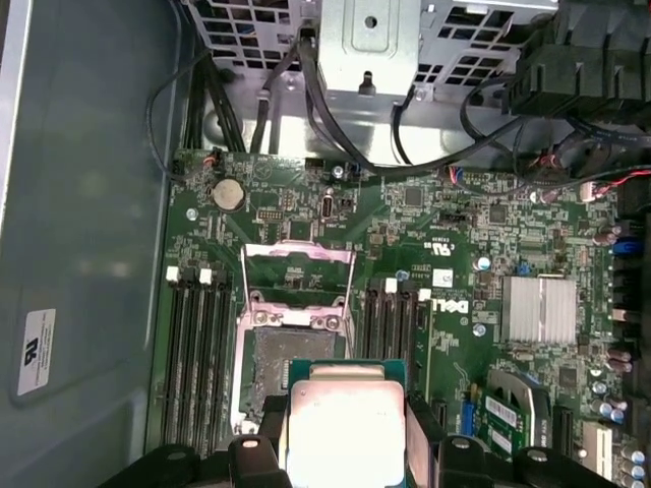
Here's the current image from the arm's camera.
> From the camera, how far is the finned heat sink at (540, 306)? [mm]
257 millimetres
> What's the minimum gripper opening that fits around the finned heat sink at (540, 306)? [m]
0.046 metres
